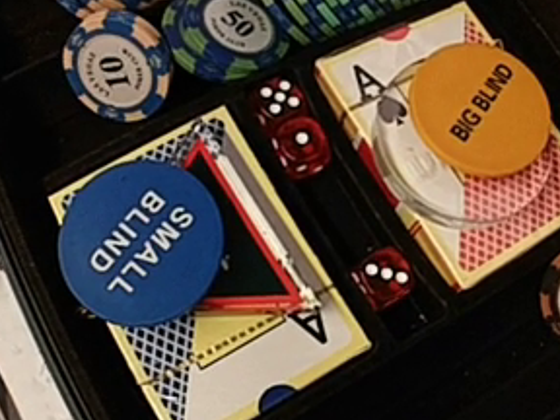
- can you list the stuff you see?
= poker chips, three red dice, two card decks, a blue small blind disc, an orange big blind disc and a clear disc.
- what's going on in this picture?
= it's a close view of a black poker set case with two decks of cards, red dice, chips and blind buttons in it.
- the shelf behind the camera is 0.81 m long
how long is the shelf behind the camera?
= the shelf is 0.81 m long.
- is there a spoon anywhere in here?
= no, there's no spoon in view.
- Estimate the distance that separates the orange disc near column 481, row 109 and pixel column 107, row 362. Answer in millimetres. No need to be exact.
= 137
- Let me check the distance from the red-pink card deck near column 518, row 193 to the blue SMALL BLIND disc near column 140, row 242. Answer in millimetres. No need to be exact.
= 117
